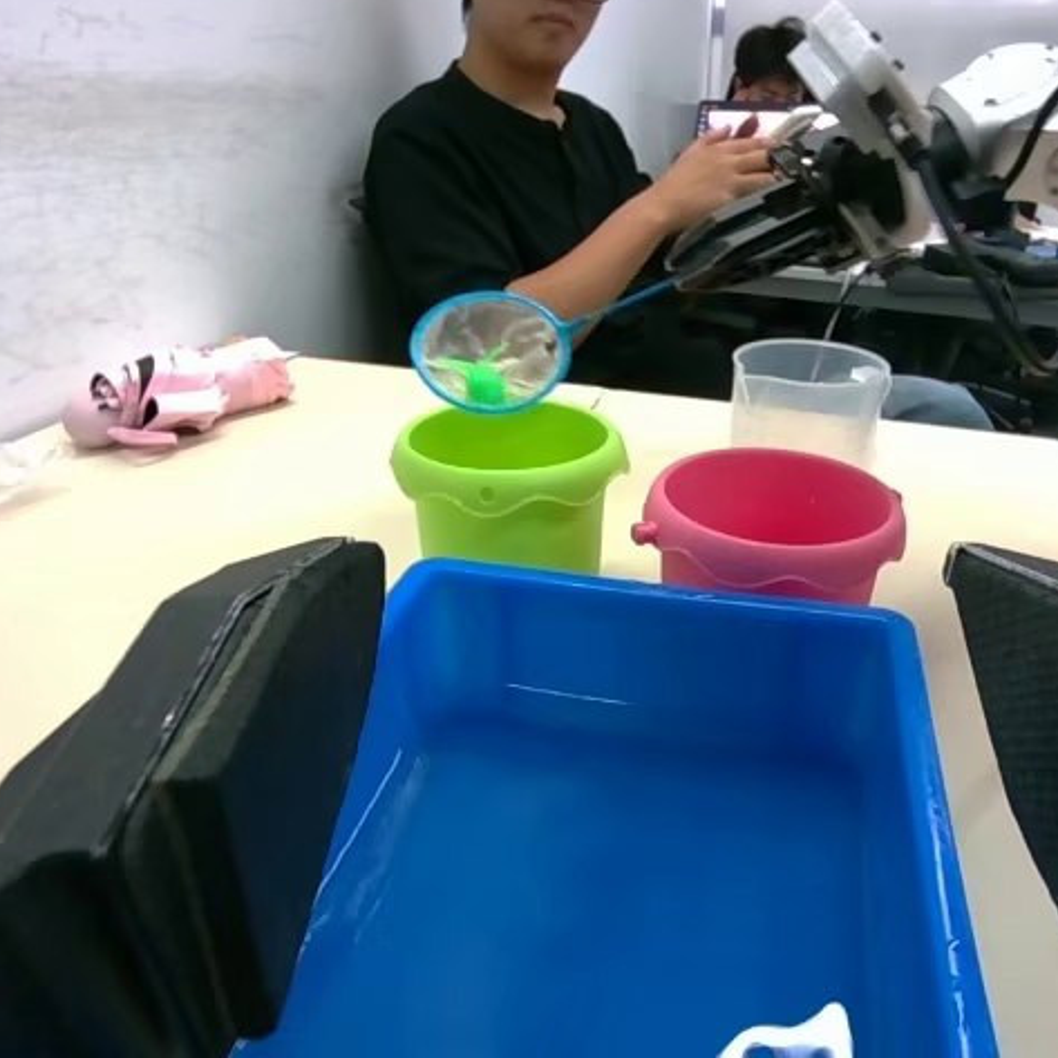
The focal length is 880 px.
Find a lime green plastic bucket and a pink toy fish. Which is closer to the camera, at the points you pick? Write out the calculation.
Lime green plastic bucket: at (506, 488), depth ≈ 39.0 cm
Pink toy fish: at (168, 392), depth ≈ 63.6 cm
Comparison: 39.0 < 63.6
Closer to the camera: lime green plastic bucket
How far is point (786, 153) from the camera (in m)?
0.41
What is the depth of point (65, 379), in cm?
68.8
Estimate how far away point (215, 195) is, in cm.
80.1
